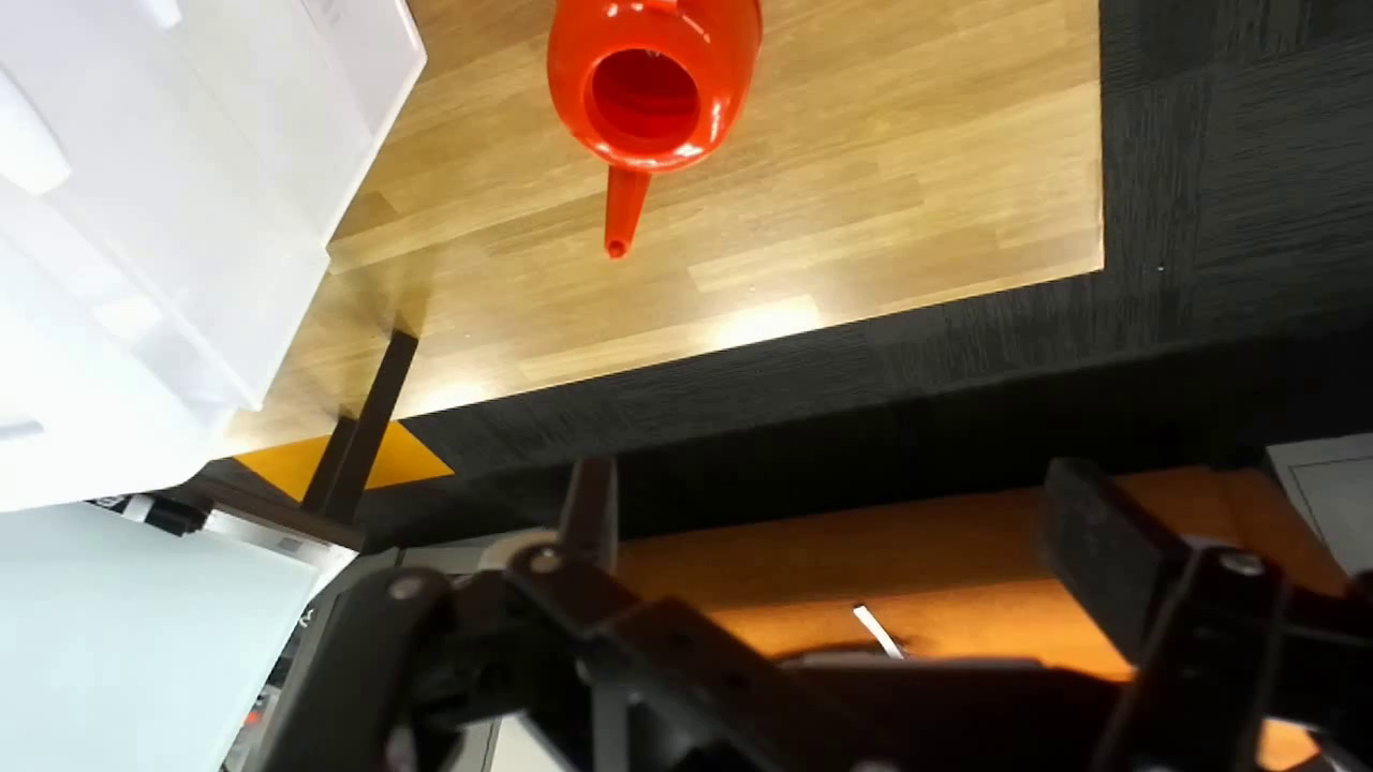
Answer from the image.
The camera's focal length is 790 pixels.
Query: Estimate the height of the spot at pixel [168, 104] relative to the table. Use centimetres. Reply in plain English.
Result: Its height is 25.0 centimeters.
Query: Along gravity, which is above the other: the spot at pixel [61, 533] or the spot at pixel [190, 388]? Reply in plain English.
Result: The spot at pixel [190, 388] is higher.
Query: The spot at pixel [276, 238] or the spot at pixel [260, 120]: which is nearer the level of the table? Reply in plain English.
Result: The spot at pixel [260, 120] is lower.
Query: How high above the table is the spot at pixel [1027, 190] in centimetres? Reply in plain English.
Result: Its height is 0.0 centimeters.
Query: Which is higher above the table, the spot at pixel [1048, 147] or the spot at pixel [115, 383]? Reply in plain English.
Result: It's the spot at pixel [115, 383].
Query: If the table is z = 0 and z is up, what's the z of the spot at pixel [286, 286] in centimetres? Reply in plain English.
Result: It's 25.6 centimeters up.
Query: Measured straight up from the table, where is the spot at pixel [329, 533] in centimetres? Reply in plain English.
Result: It's 20.3 centimeters up.
